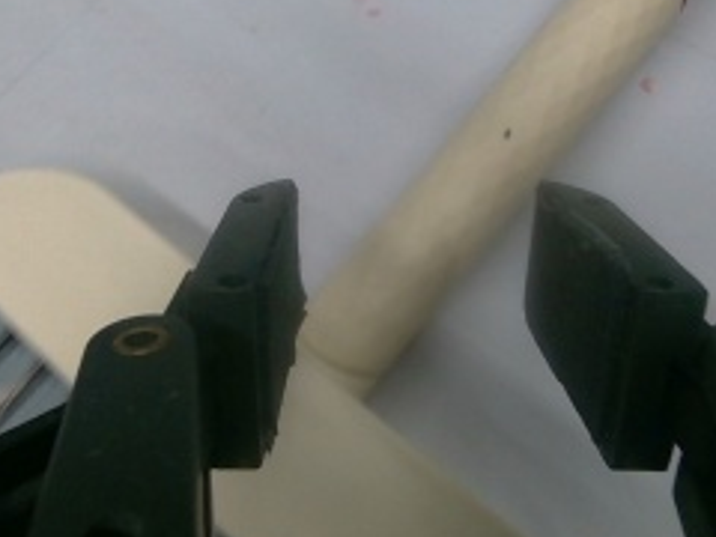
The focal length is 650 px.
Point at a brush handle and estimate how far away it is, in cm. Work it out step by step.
Location: (374, 305)
Endpoints: (485, 101), (554, 158)
Apparent size = √((554 - 485)² + (158 - 101)²) = 89 px
Actual size ≈ 2.0 cm
Distance = focal length · actual size / apparent size = 650 · 2.0 / 89 = 14.6 cm
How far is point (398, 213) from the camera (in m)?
0.144
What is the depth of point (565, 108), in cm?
14.8
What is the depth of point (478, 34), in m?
0.167
